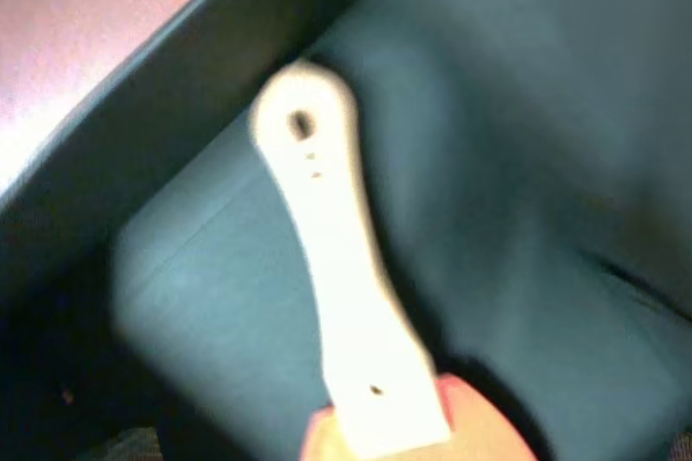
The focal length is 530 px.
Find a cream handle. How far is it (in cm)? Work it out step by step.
Pixel: (376, 364)
Endpoints: (288, 67), (401, 449)
Apparent span = sqrt((401 - 288)^2 + (449 - 67)^2) = 398 px
Actual span ≈ 13.8 cm
Distance from the camera = focal length * actual span / apparent span = 530 * 13.8 / 398 = 18.4 cm
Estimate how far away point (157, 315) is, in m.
0.193
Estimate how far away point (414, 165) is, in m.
0.185
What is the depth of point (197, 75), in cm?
12.1
